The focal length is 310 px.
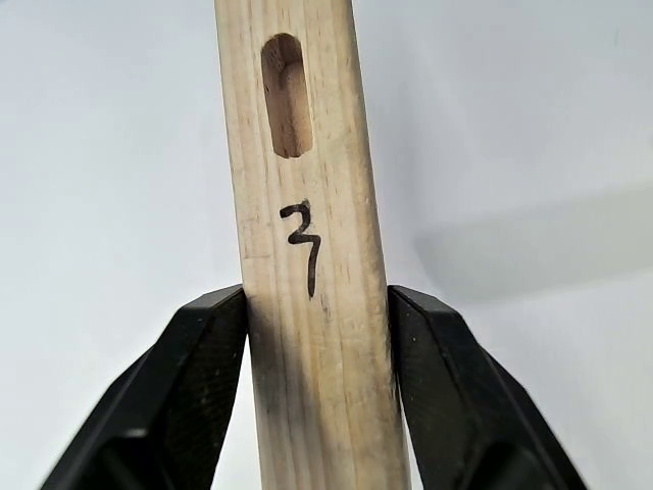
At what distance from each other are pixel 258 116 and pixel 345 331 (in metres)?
0.067

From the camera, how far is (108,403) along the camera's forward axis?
0.058 m

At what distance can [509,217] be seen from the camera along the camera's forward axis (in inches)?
6.11

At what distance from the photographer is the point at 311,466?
0.084 meters

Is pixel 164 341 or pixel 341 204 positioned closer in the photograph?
pixel 164 341

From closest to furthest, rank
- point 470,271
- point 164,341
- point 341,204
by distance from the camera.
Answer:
point 164,341, point 341,204, point 470,271

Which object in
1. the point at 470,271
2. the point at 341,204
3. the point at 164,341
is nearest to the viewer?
the point at 164,341

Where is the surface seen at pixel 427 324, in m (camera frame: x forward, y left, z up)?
(0.068, -0.022, -0.013)

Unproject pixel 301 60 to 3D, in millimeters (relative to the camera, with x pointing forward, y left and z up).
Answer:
(95, 8, 63)

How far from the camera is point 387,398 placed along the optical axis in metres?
0.080

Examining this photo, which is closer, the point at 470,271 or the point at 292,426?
the point at 292,426

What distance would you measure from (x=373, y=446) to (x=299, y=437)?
20 millimetres

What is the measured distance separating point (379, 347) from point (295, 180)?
5.2 centimetres

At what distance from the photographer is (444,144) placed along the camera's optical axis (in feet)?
0.546

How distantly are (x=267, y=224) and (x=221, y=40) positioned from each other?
0.196 ft

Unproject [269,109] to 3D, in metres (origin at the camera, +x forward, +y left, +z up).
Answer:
(0.092, 0.017, 0.047)

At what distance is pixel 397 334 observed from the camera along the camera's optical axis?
8.4cm

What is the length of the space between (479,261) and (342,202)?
0.101m

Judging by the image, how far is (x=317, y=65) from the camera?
0.287 feet

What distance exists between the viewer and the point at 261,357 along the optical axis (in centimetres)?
8.8

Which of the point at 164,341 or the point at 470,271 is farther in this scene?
the point at 470,271

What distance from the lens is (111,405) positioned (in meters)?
0.057

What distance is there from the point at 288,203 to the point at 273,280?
22mm
